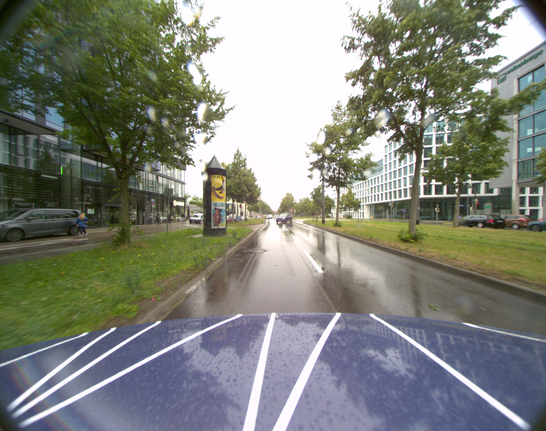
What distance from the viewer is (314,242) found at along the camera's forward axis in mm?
10546

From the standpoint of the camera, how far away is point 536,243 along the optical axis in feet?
29.2

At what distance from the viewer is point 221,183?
1226 cm

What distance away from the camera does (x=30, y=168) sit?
50.6 feet

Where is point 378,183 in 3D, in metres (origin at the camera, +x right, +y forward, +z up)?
(41.55, 76.24, 13.67)

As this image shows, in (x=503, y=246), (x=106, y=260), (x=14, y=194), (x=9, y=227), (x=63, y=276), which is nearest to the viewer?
(x=63, y=276)

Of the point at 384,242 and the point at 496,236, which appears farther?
the point at 496,236

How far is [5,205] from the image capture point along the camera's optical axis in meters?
14.0

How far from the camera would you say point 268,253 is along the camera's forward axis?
26.4ft

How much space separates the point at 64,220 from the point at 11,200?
208 inches

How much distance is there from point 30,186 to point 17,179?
761 millimetres

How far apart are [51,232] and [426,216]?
74.4 metres

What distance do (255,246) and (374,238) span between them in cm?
640

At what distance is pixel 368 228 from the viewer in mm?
17226

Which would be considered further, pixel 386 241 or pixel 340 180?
pixel 340 180

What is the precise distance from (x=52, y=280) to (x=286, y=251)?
6824mm

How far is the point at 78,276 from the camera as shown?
461 centimetres

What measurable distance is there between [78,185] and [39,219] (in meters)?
8.90

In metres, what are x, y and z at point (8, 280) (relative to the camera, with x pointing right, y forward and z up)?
(-6.29, 4.54, -1.47)

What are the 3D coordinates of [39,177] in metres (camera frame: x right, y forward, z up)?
(-18.79, 15.36, 3.19)

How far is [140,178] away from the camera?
7.85 meters

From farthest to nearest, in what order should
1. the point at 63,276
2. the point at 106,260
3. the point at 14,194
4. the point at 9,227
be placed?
the point at 14,194 → the point at 9,227 → the point at 106,260 → the point at 63,276

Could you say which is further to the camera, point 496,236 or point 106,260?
point 496,236
